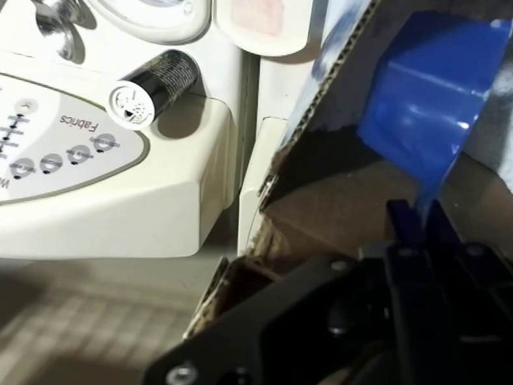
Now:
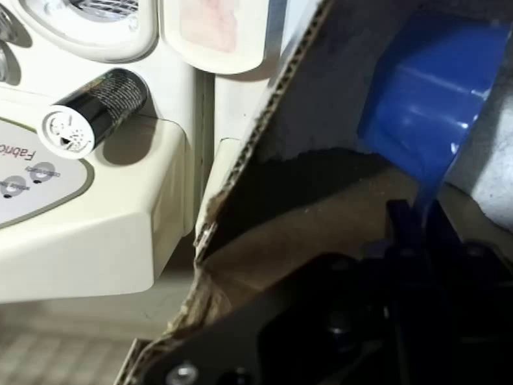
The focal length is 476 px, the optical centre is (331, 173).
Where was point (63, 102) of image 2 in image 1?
[127, 78]
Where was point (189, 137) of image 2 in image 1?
[233, 116]
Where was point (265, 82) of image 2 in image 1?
[309, 65]
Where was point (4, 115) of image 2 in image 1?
[70, 91]
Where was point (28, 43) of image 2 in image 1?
[93, 25]
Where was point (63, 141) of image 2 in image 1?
[126, 113]
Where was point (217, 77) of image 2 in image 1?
[262, 59]
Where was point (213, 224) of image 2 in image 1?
[275, 177]
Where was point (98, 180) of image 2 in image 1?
[153, 151]
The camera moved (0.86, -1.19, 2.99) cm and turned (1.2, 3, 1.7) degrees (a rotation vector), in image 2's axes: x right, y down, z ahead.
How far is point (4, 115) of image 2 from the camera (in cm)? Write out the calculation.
Same point in image 1: (70, 91)
Lens distortion: small
With the camera's turn undone = (70, 91) rotated by (-1.2, -3, -1.7) degrees = (35, 107)
Parallax in x = 35 - 4 = 31 px
Pixels from centre = 35 - 331 = -296 px
Depth = (focal length × move right - pixels from centre × move ahead) / parallax = (476 × 0.86 - (-296) × 2.99) / 31 = (409.36 - (-885.04)) / 31 = 1294.4 / 31 = 41.8 cm
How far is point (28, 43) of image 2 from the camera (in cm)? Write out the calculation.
Same point in image 1: (93, 25)
Lens distortion: small
With the camera's turn undone = (93, 25) rotated by (-1.2, -3, -1.7) degrees = (58, 39)
Parallax in x = 58 - 28 = 30 px
Pixels from centre = 58 - 331 = -273 px
Depth = (focal length × move right - pixels from centre × move ahead) / parallax = (476 × 0.86 - (-273) × 2.99) / 30 = (409.36 - (-816.27)) / 30 = 1225.63 / 30 = 40.9 cm
